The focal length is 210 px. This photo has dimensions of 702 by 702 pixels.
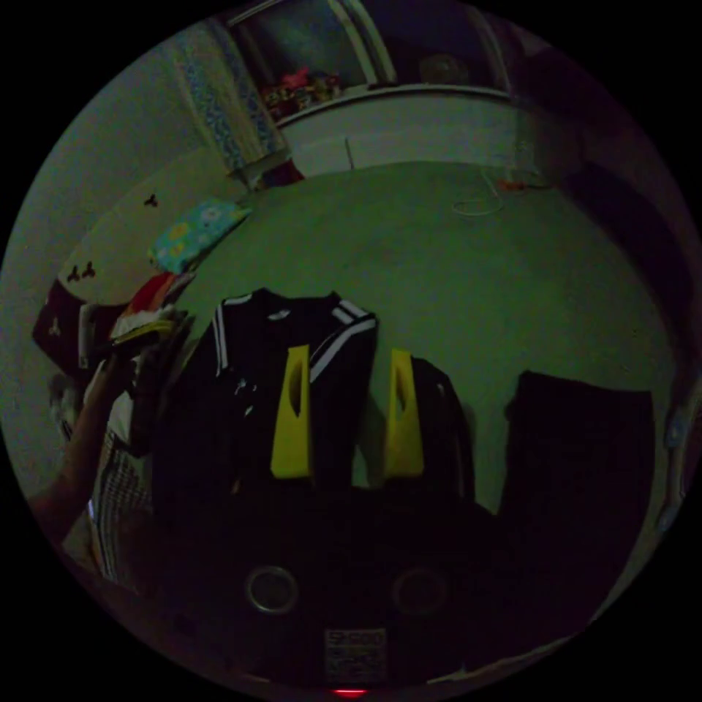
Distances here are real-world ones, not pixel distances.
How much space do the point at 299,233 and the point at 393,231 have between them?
13.46 inches

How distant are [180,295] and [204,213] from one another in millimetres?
591

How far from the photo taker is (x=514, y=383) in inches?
9.28

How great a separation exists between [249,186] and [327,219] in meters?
1.445

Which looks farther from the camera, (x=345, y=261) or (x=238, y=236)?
(x=238, y=236)

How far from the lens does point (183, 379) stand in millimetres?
400

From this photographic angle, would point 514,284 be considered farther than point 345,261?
No

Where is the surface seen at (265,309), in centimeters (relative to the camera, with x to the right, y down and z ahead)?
(-18.6, -10.1, 41.0)

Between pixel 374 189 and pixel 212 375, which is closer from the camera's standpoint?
pixel 212 375

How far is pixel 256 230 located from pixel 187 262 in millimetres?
415

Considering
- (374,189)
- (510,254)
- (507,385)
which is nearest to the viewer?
(507,385)

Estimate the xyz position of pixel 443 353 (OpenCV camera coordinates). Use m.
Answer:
(0.133, -0.006, 0.290)

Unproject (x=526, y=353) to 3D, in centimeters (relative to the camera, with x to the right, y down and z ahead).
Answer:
(25.9, -0.6, 24.7)

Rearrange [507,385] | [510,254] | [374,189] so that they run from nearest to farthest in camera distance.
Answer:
[507,385] < [510,254] < [374,189]

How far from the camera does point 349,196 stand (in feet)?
2.346

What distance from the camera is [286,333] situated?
1.213ft

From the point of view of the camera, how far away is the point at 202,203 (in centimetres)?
90.5

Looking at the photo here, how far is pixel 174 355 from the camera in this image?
19.29 inches

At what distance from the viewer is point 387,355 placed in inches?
12.41

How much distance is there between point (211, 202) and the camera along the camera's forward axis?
92.5 centimetres

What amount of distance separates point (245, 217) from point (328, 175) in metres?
0.612

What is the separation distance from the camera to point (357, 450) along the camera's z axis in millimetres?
261

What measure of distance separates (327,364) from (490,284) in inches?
12.87
